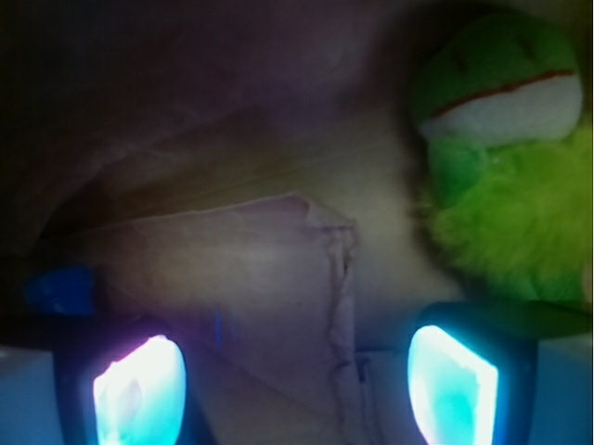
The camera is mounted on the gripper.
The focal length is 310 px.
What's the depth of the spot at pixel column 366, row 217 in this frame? 8.9 cm
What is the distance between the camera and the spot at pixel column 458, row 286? 8.4 cm
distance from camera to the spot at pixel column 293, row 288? 8.7 cm
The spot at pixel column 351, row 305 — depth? 8.6 cm
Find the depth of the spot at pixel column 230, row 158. 9.4 cm
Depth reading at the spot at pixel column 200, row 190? 9.5 cm
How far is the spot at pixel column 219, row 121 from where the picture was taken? 9.4 cm
